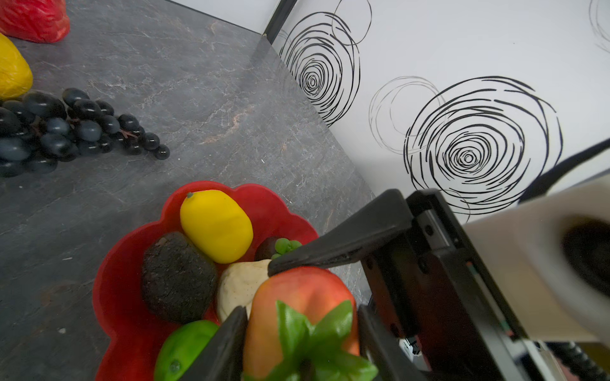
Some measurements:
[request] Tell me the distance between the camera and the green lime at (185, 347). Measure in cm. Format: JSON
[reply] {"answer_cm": 16.0}
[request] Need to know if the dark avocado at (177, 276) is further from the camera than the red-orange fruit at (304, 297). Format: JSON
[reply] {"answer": true}
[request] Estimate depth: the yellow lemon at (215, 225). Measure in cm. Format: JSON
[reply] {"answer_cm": 20.7}
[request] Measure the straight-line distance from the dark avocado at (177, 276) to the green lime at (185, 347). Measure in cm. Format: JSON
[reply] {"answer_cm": 4.9}
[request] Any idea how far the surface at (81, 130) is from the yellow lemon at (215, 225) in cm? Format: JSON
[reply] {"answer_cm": 14.3}
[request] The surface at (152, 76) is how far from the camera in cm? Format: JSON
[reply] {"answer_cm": 33.1}
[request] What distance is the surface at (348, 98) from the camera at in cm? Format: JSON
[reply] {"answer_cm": 68.0}
